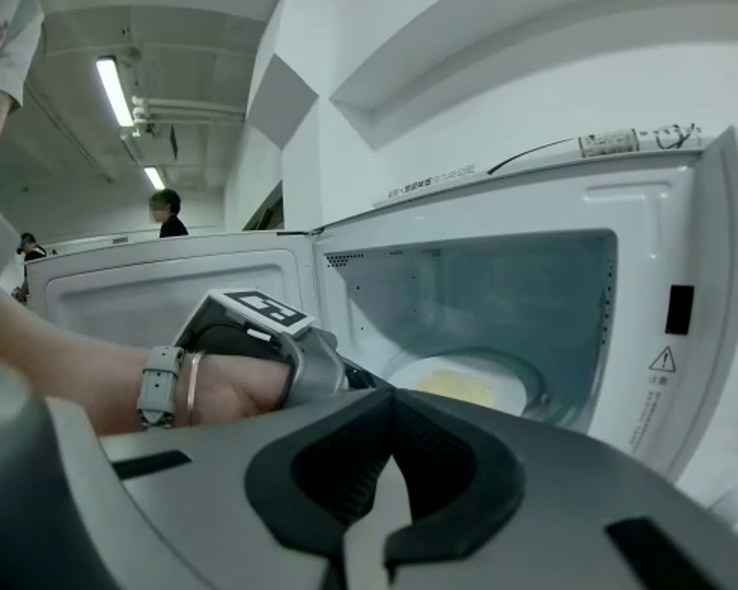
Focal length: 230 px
Measured in 3D, the distance from the plate at (x=508, y=380) to the spot at pixel (x=548, y=325) is 0.14 meters.
Along the camera's viewing axis, the plate at (x=508, y=380) is 0.23 meters out.
Of the two, the spot at pixel (x=423, y=237) and the spot at pixel (x=283, y=358), the farther is the spot at pixel (x=423, y=237).
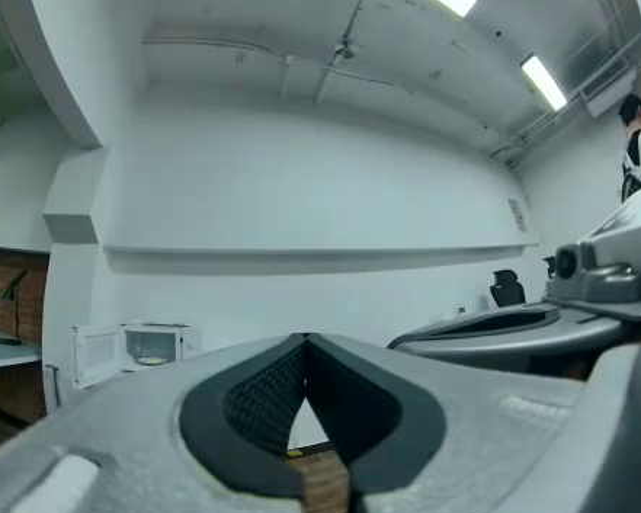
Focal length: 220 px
Measured in 3D, the distance from the white microwave at (x=138, y=346) to the spot at pixel (x=275, y=164) is 1.62 meters.
Along the camera's viewing axis, the white microwave at (x=138, y=346) is 1.07 meters out.
Of the two, the spot at pixel (x=337, y=122) and the spot at pixel (x=275, y=164), the farther is the spot at pixel (x=337, y=122).
